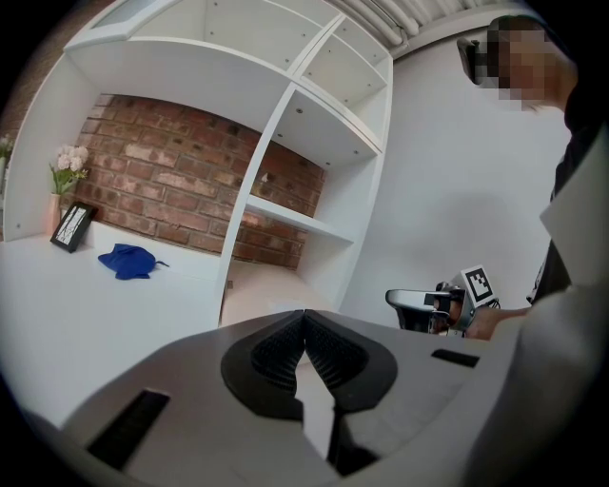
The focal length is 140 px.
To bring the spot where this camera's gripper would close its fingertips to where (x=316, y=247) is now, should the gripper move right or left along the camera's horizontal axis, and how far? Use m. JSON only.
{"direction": "right", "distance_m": 0.031}

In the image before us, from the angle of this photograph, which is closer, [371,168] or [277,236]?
[371,168]

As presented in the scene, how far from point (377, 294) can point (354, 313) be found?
15.7cm

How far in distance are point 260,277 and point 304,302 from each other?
0.478 feet

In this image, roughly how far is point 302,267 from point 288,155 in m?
0.445

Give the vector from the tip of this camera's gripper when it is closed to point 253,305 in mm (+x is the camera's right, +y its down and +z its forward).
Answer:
(-101, 64, 131)

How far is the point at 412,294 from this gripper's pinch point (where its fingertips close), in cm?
16.7

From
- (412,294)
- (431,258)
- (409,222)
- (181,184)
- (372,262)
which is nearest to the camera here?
(412,294)

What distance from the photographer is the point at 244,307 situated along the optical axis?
227 mm

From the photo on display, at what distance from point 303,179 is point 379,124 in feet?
1.140

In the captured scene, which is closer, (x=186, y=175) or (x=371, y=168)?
(x=371, y=168)

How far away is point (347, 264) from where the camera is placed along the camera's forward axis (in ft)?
1.124

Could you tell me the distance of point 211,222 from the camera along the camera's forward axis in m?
0.447

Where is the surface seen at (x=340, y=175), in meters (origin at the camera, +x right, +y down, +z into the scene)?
(0.120, -0.221, 0.447)

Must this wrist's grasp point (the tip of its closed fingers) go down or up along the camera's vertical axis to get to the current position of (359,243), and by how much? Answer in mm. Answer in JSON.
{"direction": "up", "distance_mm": 48}

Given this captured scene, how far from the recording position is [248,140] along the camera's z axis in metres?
0.444

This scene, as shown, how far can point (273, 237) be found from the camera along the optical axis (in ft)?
1.855

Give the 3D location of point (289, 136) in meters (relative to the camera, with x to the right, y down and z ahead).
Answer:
(-0.043, -0.310, 0.366)

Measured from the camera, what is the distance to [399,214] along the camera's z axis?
57.3 cm

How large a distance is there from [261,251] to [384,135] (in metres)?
0.579

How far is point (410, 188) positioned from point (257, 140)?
2.218 ft

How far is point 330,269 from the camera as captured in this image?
0.388 metres

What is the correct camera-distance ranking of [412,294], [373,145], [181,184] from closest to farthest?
[412,294] < [373,145] < [181,184]

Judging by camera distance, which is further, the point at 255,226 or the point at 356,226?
the point at 255,226

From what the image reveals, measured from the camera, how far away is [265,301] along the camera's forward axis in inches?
10.72

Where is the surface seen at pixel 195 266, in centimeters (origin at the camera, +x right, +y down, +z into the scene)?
(-33.0, 7.7, 37.2)

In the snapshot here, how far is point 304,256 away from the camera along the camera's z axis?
512 millimetres
